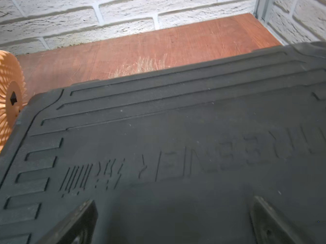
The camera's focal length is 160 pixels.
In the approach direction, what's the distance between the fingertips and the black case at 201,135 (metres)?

0.050 m

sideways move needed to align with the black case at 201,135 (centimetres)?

2.0 cm right

